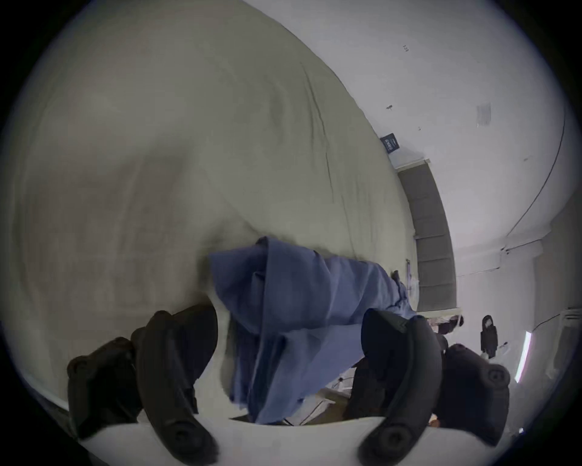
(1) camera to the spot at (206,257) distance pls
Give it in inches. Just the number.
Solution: 4.0
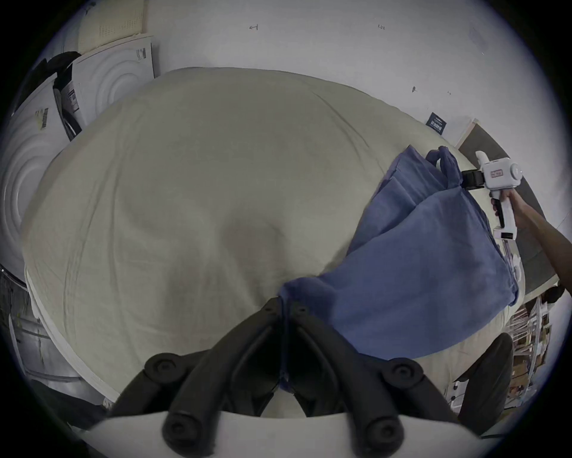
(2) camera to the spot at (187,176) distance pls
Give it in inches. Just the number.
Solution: 6.0
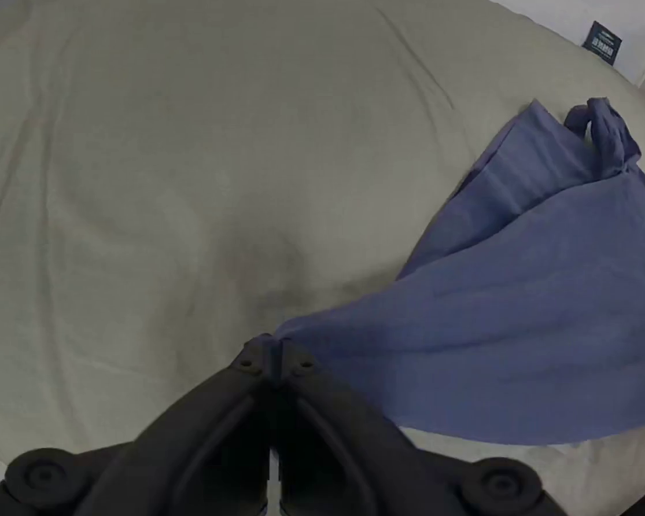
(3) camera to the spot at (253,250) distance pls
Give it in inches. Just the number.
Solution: 7.2
